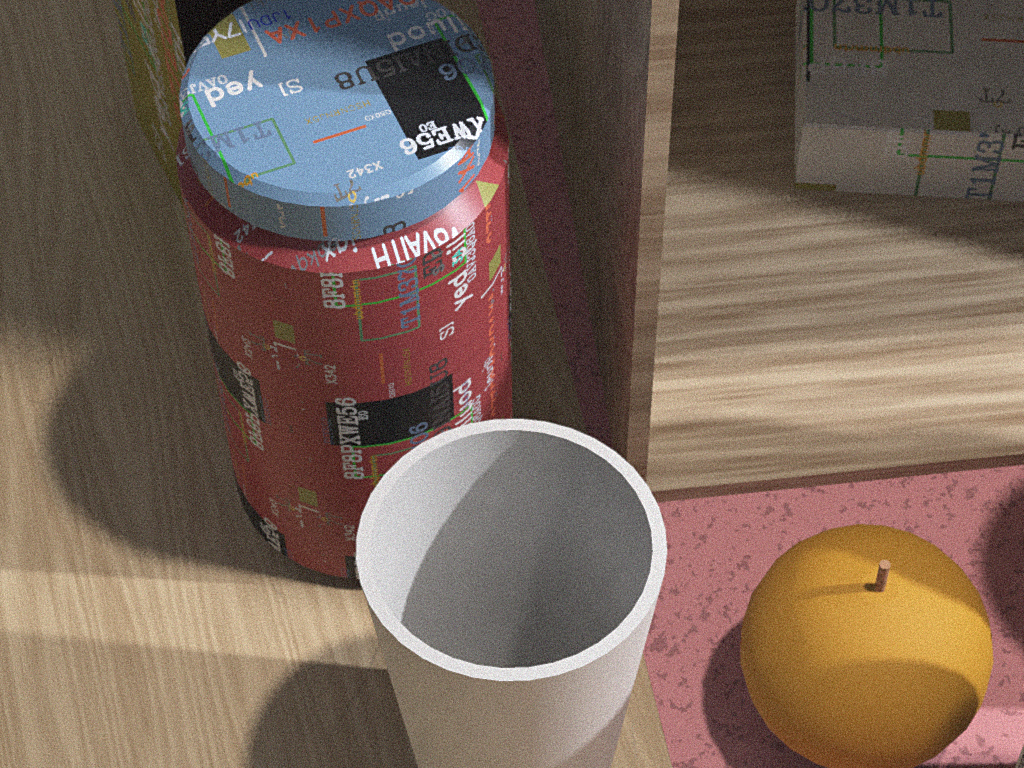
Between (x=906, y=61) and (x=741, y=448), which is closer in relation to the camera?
(x=741, y=448)

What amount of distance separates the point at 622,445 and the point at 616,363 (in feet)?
0.072

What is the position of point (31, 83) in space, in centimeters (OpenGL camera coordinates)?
(-14.9, 9.3, -69.7)

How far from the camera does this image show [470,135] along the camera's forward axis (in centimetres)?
47.9

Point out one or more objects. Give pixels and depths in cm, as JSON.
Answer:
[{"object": "jar", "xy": [345, 249], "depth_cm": 48.1}]

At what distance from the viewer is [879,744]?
0.519 meters

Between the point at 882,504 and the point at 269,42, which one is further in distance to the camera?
the point at 882,504

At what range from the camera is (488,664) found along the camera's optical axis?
55.6 cm

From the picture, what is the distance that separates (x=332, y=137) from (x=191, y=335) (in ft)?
0.562

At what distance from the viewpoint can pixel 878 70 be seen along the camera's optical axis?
2.133 feet

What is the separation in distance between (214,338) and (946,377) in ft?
0.683

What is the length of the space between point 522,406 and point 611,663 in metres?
0.163

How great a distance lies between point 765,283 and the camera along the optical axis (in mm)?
639

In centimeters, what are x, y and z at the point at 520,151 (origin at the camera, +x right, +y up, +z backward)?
(0.3, 7.0, -67.8)

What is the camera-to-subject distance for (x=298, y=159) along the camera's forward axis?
0.474 meters

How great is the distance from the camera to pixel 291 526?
57.0 cm

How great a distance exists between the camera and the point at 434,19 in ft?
1.638

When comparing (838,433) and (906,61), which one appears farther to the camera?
(906,61)
